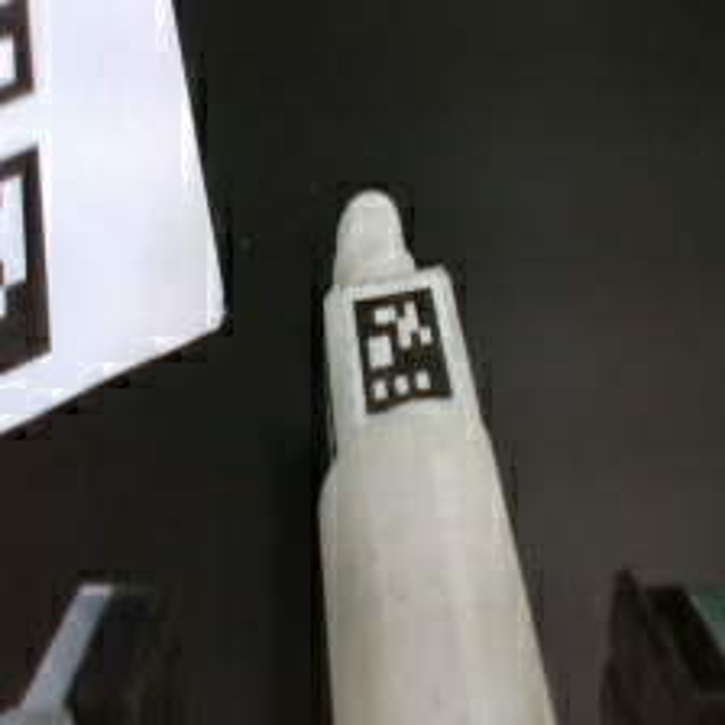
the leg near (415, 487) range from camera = 9.9 cm.
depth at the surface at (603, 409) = 15.5 cm.
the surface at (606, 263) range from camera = 17.1 cm.
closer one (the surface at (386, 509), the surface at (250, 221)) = The surface at (386, 509).
